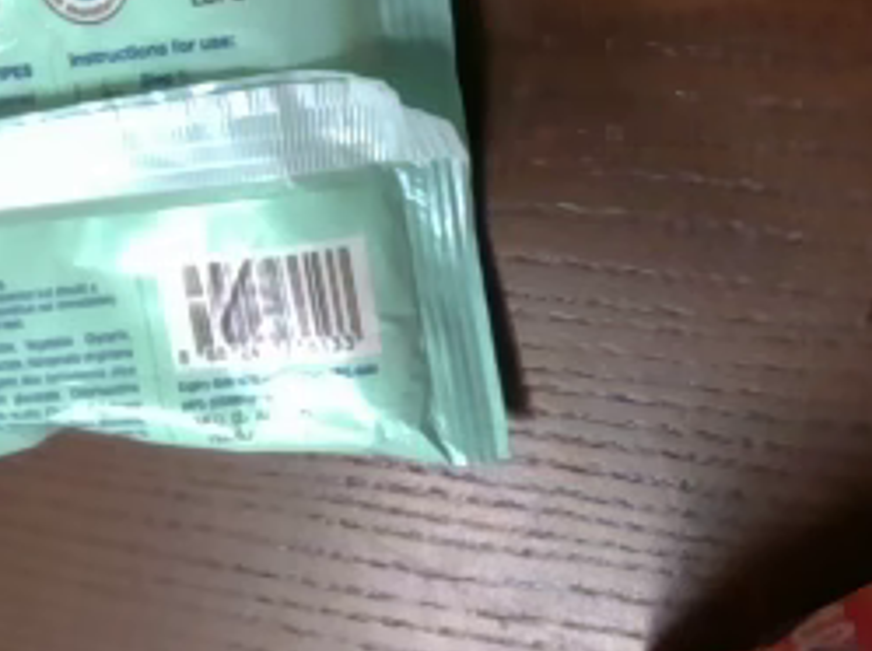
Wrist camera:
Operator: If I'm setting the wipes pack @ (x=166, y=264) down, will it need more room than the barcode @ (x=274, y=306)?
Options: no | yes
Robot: yes
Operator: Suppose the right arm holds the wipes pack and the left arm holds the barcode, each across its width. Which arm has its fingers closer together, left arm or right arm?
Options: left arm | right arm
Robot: left arm
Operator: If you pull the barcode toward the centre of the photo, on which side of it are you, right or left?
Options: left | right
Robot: right
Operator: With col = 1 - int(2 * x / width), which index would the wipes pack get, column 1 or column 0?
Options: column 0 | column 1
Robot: column 1
